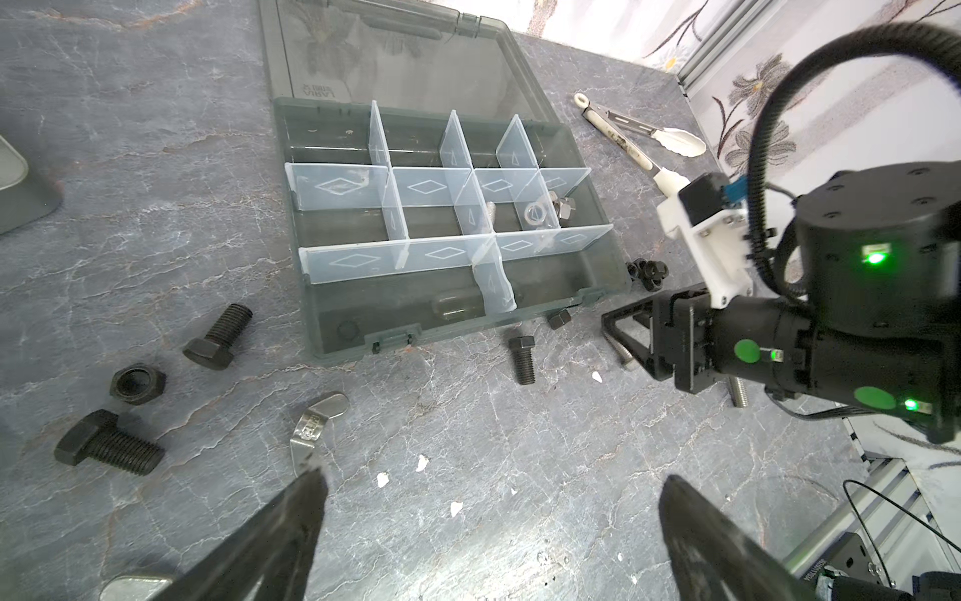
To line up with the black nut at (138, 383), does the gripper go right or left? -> left
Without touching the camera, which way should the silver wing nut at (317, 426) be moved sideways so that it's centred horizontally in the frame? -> right
